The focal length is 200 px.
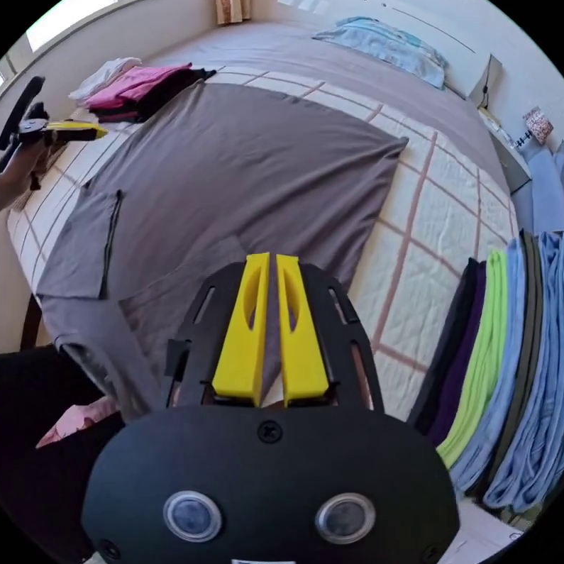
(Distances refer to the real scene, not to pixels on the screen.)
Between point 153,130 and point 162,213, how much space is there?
0.254 m

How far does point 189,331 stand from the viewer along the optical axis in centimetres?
7.4

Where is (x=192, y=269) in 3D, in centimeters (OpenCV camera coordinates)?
(-11.1, -1.5, 23.2)

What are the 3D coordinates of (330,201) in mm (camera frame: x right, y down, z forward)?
(70, -115, 268)

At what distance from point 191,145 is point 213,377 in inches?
15.28

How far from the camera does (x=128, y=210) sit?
0.829ft

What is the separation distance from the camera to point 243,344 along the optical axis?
0.072 meters

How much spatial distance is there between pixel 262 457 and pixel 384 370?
9.30 inches

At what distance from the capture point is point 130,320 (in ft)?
0.694

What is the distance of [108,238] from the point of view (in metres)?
0.237

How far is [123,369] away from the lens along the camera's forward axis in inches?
7.84

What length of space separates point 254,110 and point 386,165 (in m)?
0.283

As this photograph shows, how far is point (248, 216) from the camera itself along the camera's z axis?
0.257 metres

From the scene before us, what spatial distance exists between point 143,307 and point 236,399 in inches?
8.86

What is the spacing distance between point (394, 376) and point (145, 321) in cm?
32.8

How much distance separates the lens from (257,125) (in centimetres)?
30.3

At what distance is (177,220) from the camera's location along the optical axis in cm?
25.1

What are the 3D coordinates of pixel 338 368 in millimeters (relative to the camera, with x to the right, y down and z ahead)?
(20, 31, 66)
